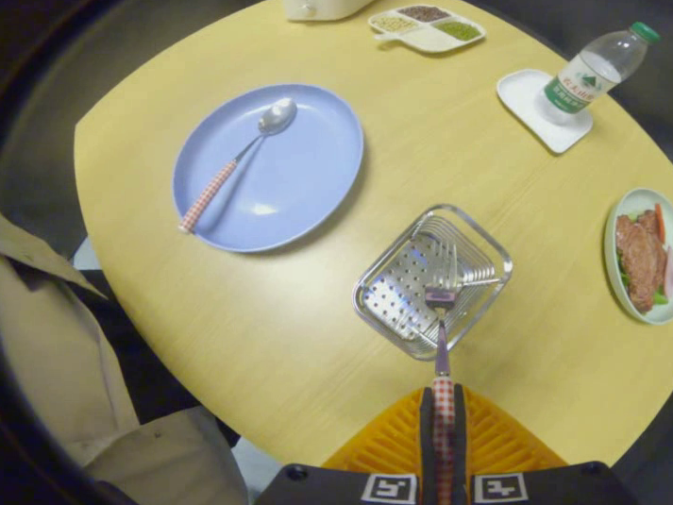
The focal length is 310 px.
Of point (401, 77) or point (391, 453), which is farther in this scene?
point (401, 77)

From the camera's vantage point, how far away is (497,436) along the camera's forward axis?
0.264 feet

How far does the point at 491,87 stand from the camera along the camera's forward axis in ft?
1.10

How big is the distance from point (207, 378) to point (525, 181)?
0.45 meters

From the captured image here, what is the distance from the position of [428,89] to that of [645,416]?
63.2 centimetres

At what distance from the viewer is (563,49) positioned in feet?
1.21

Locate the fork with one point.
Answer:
(442,333)

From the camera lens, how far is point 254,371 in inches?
11.72

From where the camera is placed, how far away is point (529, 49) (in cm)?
35.0

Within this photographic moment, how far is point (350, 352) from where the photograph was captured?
0.29m

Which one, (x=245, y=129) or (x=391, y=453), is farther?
(x=245, y=129)

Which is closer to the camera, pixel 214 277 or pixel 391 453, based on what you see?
pixel 391 453

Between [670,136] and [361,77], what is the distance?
576 millimetres

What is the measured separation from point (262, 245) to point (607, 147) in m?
0.49

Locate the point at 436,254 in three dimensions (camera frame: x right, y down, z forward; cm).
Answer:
(9.4, 0.2, 28.3)

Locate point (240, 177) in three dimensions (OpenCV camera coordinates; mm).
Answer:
(-115, -94, 331)

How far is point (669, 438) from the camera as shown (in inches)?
10.25

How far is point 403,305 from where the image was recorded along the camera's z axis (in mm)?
279
